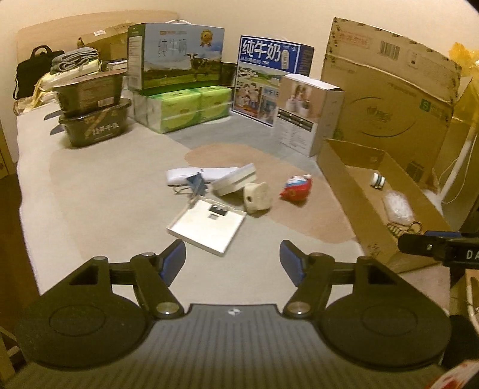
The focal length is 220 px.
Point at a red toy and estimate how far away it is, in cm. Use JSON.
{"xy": [296, 186], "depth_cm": 37.1}
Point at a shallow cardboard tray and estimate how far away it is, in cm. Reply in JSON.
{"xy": [338, 170], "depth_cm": 41.3}
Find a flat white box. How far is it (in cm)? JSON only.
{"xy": [207, 224], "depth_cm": 32.4}
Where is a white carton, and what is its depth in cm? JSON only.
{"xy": [310, 113], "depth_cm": 49.5}
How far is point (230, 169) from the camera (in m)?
0.433
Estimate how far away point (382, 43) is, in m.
0.392
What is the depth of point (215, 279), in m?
0.255
